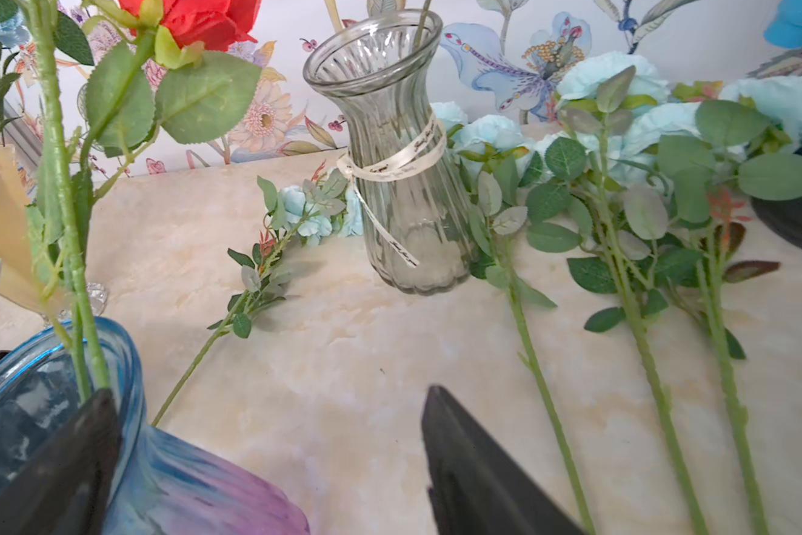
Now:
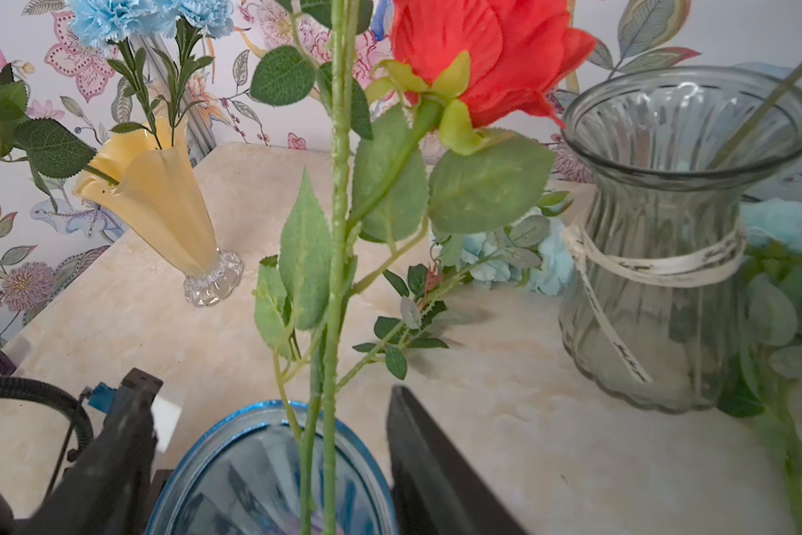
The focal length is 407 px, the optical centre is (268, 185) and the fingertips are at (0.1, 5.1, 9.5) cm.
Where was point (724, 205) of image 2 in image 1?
[411, 101]
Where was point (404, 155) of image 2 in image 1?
[128, 77]
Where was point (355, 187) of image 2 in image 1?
[91, 112]
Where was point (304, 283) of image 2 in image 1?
[48, 198]
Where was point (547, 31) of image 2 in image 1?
out of view
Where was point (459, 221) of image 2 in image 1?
[195, 132]
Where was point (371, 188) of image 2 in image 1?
[105, 110]
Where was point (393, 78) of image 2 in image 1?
[105, 14]
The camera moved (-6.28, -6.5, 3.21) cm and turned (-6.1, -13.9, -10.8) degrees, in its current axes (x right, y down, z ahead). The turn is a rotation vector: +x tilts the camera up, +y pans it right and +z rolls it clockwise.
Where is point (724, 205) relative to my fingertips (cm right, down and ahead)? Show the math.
Same point in image 1: (411, 101)
Lens distortion: small
Corrected for the turn = (411, 101) rotated by (6.1, 13.9, 10.8) degrees = (561, 84)
Shift in x = 561 − 724 = -163 px
Pixels from centre = 561 − 268 = 293 px
Depth = (focal length × move right − pixels from centre × move ahead) / shift = (407 × (-6.28) − 293 × 3.21) / (-163) = (-2555.96 − 940.53) / (-163) = -3496.49 / (-163) = 21.5 cm
Right of the camera = (x − centre x) × depth / focal length = (724 − 268) × 21.5 / 407 = 24.1 cm
Down from the camera = (y − centre y) × depth / focal length = (205 − 185) × 21.5 / 407 = 1.1 cm
From the fingertips = (right, down, depth) − fingertips = (24.1, 1.1, 21.5) − (0.1, 5.1, 9.5) = (24.0, -4.0, 12.0) cm
Would closing now pinch that exact spot? no
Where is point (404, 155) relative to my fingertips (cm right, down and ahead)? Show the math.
Same point in image 1: (128, 77)
Lens distortion: small
Corrected for the turn = (128, 77) rotated by (6.1, 13.9, 10.8) degrees = (254, 20)
Shift in x = 254 − 404 = -150 px
Pixels from centre = 254 − 268 = -14 px
Depth = (focal length × move right − pixels from centre × move ahead) / shift = (407 × (-6.28) − (-14) × 3.21) / (-150) = (-2555.96 − (-44.94)) / (-150) = -2511.02 / (-150) = 16.7 cm
Right of the camera = (x − centre x) × depth / focal length = (404 − 268) × 16.7 / 407 = 5.6 cm
Down from the camera = (y − centre y) × depth / focal length = (155 − 185) × 16.7 / 407 = -1.2 cm
From the fingertips = (right, down, depth) − fingertips = (5.6, -1.2, 16.7) − (0.1, 5.1, 9.5) = (5.5, -6.3, 7.2) cm
Would closing now pinch that exact spot? no
